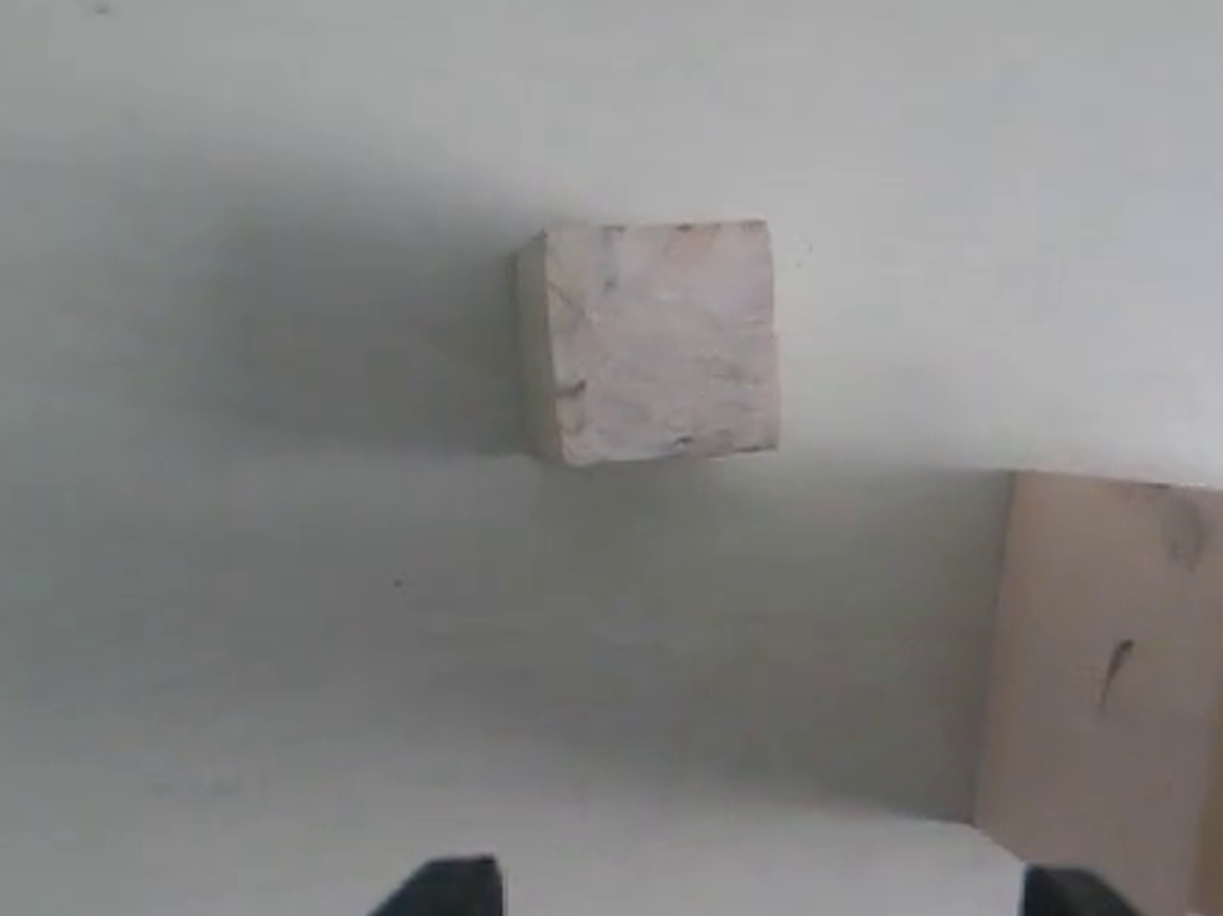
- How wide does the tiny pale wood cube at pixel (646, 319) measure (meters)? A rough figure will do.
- Close to 0.04 m.
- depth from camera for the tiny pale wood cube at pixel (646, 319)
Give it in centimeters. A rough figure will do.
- That's 23 cm.
